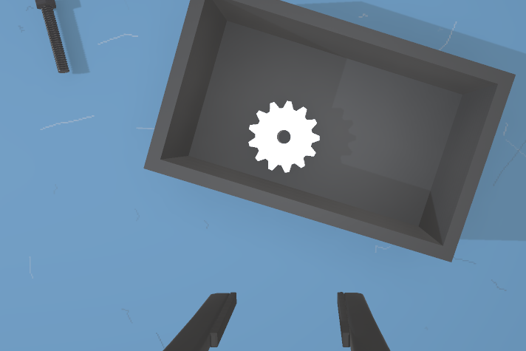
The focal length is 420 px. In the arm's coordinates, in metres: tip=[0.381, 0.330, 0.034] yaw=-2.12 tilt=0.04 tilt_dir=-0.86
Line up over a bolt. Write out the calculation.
Bolt: at (52, 31)
Spot straight below the gripper: (297, 229)
Offset right in the image: about -0.134 m
Offset up in the image: about 0.114 m
Image right, in the arm's axes = (cos(yaw), sin(yaw)) = (cos(-2.12), sin(-2.12)) = (-0.522, -0.853)
Image up, in the arm's axes = (-sin(yaw), cos(yaw)) = (0.853, -0.522)
Move = offset right * image right + offset up * image up = -0.134 * (-0.522, -0.853) + 0.114 * (0.853, -0.522) = (0.167, 0.055) m
New position = tip + move = (0.381, 0.330) + (0.167, 0.055) = (0.548, 0.385) m
Length of the move = sqrt(0.167^2 + 0.055^2) = 0.176 m
Lined up before the move (within 0.02 m)? 0.176 >= 0.02, so no
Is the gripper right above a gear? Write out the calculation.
Gear: at (271, 136)
Spot straight below the gripper: (297, 229)
Offset right in the image: about -0.014 m
Offset up in the image: about 0.055 m
Image right, in the arm's axes = (cos(yaw), sin(yaw)) = (cos(-2.12), sin(-2.12)) = (-0.522, -0.853)
Image up, in the arm's axes = (-sin(yaw), cos(yaw)) = (0.853, -0.522)
Move = offset right * image right + offset up * image up = -0.014 * (-0.522, -0.853) + 0.055 * (0.853, -0.522) = (0.054, -0.017) m
New position = tip + move = (0.381, 0.330) + (0.054, -0.017) = (0.435, 0.313) m
Length of the move = sqrt(0.054^2 + (-0.017)^2) = 0.057 m
Lined up (within 0.02 m)? 0.057 >= 0.02, so no
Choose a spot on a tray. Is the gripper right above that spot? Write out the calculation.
Tray: at (363, 106)
Spot straight below the gripper: (297, 229)
Offset right in the image: about 0.038 m
Offset up in the image: about 0.072 m
Image right, in the arm's axes = (cos(yaw), sin(yaw)) = (cos(-2.12), sin(-2.12)) = (-0.522, -0.853)
Image up, in the arm's axes = (-sin(yaw), cos(yaw)) = (0.853, -0.522)
Move = offset right * image right + offset up * image up = 0.038 * (-0.522, -0.853) + 0.072 * (0.853, -0.522) = (0.042, -0.070) m
New position = tip + move = (0.381, 0.330) + (0.042, -0.070) = (0.423, 0.260) m
Length of the move = sqrt(0.042^2 + (-0.070)^2) = 0.082 m
Lined up (within 0.02 m)? 0.082 >= 0.02, so no
